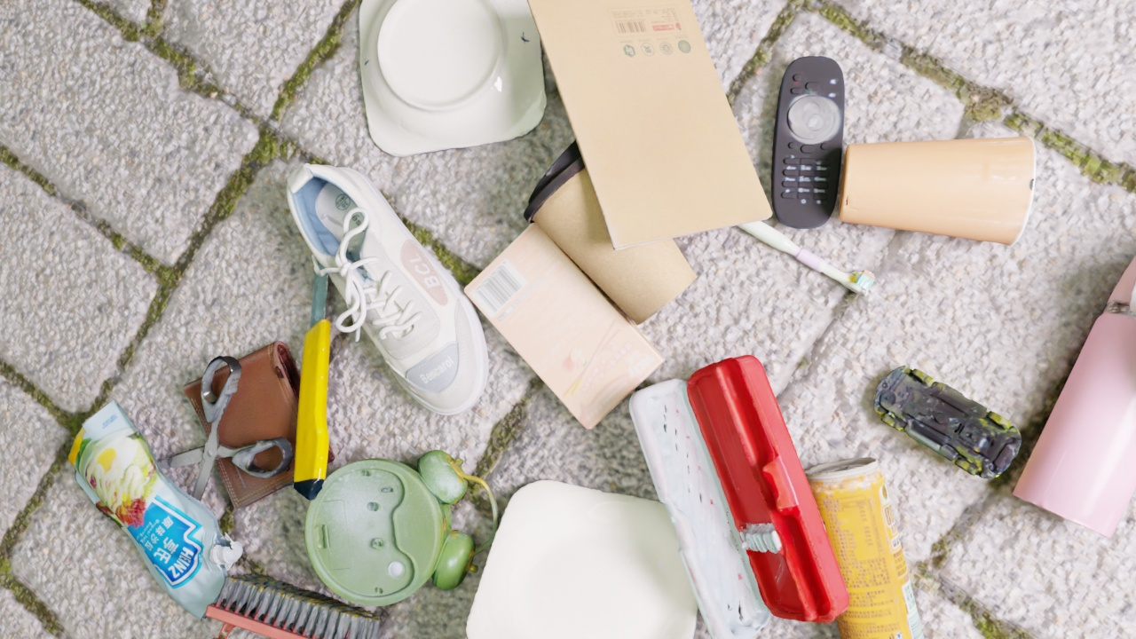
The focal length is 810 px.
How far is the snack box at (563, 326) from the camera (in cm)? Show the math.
Opposite edges: (498, 255), (628, 395)
Actual span parallel to the image plane ≈ 15.7 cm
Span in the image = sqrt((628 - 498)^2 + (395 - 255)^2) = 191 px
Distance from the camera = focal length * actual span / span in the image = 810 * 15.7 / 191 = 66.6 cm
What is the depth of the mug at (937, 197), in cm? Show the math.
Opposite edges: (843, 171), (1032, 195)
Actual span parallel to the image plane ≈ 14.1 cm
Span in the image = sqrt((1032 - 843)^2 + (195 - 171)^2) = 191 px
Distance from the camera = focal length * actual span / span in the image = 810 * 14.1 / 191 = 59.8 cm
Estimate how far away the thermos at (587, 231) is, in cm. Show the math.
Opposite edges: (546, 172), (672, 301)
Actual span parallel to the image plane ≈ 14.1 cm
Span in the image = sqrt((672 - 546)^2 + (301 - 172)^2) = 180 px
Distance from the camera = focal length * actual span / span in the image = 810 * 14.1 / 180 = 63.5 cm
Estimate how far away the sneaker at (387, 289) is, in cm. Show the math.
Opposite edges: (288, 178), (478, 399)
Actual span parallel to the image plane ≈ 23.8 cm
Span in the image = sqrt((478 - 288)^2 + (399 - 178)^2) = 291 px
Distance from the camera = focal length * actual span / span in the image = 810 * 23.8 / 291 = 66.2 cm
